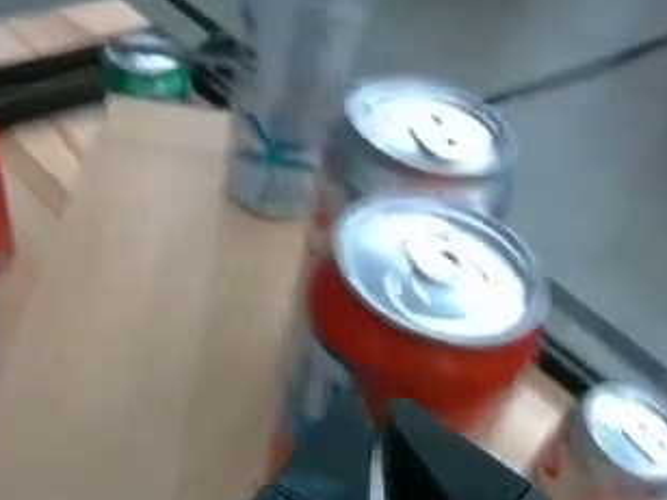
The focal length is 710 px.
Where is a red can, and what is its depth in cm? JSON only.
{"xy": [425, 310], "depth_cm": 17.0}
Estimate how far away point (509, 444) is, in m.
0.476
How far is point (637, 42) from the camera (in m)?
3.109
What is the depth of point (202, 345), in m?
0.306
